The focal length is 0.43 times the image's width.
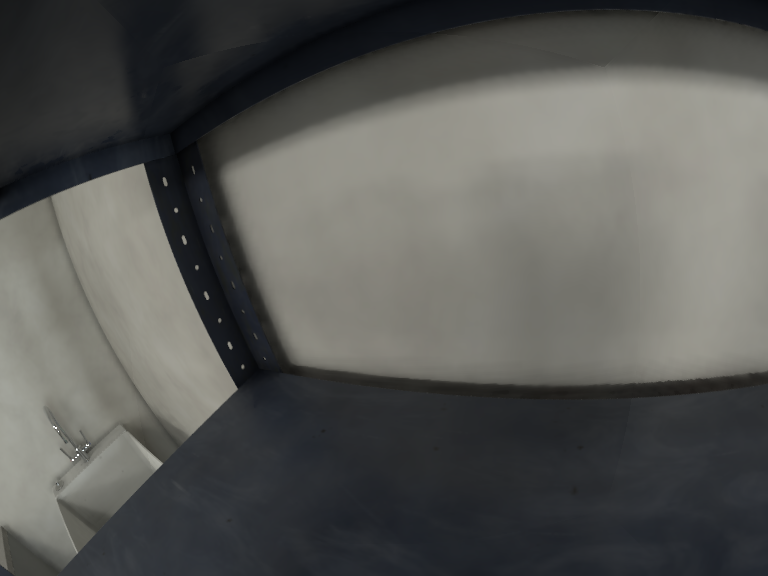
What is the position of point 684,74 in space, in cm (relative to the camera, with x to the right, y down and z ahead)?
(25.9, -18.4, 15.0)

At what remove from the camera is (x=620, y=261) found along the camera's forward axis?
255 millimetres

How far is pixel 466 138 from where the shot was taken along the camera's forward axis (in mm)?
268

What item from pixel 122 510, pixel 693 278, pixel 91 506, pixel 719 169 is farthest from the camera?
pixel 91 506

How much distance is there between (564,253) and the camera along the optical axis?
278 mm

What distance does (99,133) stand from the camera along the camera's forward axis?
22.4 cm

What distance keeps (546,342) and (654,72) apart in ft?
0.973

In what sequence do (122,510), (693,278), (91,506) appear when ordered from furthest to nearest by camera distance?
1. (91,506)
2. (122,510)
3. (693,278)

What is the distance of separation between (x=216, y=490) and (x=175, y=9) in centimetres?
44.0

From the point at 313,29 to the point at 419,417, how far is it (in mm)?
407

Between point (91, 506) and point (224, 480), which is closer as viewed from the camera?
point (224, 480)

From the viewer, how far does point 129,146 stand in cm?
30.9

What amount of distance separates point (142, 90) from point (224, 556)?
436mm

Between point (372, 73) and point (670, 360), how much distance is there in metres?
0.448

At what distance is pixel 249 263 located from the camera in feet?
1.506

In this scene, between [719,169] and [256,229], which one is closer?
[719,169]

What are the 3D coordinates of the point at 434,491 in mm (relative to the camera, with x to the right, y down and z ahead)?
(46, 187, 258)

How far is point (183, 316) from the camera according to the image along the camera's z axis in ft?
2.097

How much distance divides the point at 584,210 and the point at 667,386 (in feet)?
0.828

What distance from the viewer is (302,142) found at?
334mm

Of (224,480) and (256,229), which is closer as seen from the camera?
(224,480)

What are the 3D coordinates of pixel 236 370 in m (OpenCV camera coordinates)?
(-0.239, 0.134, 0.482)

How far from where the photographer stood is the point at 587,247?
0.870 ft
